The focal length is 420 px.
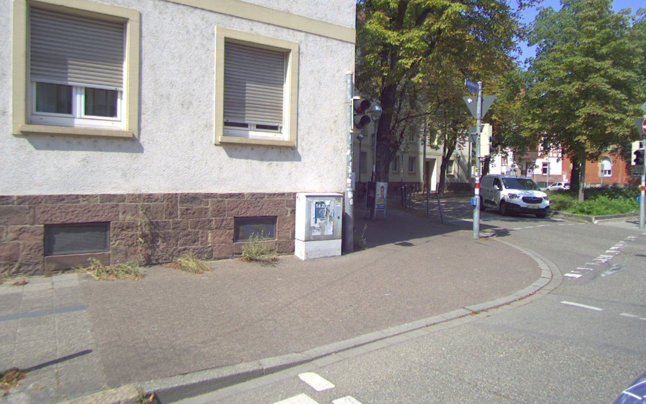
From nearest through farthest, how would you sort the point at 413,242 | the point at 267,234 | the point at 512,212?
the point at 267,234
the point at 413,242
the point at 512,212

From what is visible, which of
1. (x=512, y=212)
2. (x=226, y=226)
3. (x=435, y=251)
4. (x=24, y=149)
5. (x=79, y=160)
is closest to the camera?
(x=24, y=149)

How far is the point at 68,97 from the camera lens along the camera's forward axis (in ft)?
19.2

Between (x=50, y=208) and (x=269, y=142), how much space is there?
11.2ft

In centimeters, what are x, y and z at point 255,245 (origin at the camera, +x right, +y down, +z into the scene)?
(-110, 68, 681)

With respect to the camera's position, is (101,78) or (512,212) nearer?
(101,78)

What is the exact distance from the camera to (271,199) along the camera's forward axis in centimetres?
720

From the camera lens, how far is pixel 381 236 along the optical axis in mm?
9904

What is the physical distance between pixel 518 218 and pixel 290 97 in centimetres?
1262

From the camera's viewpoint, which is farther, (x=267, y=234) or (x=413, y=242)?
(x=413, y=242)

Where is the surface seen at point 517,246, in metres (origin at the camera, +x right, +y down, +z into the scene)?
(4.63, 1.01, 10.53)

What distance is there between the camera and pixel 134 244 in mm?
5975

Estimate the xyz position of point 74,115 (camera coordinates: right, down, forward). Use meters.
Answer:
(-3.47, -1.16, 5.66)

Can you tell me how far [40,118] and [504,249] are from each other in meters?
9.36

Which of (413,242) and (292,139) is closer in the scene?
(292,139)

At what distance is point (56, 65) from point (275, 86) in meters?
3.38

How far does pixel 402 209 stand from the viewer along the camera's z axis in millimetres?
18896

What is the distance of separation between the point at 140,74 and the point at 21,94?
1.52 m

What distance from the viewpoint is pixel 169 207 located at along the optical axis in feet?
20.4

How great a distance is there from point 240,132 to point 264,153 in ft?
1.77

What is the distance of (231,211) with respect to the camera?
682 cm

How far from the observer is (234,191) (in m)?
6.81

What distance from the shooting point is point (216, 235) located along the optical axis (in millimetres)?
6709
